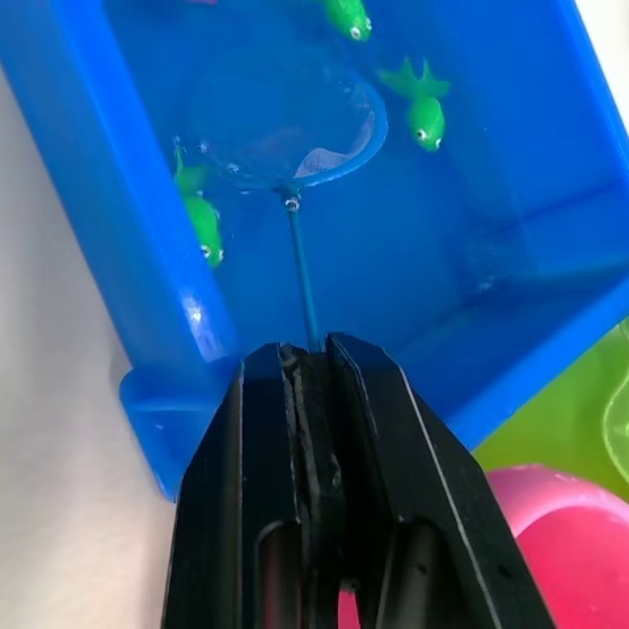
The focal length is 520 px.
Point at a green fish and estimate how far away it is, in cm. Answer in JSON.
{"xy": [426, 121], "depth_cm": 21.6}
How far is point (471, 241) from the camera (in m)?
0.230
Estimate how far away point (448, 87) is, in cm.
21.5
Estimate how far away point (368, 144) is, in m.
0.180
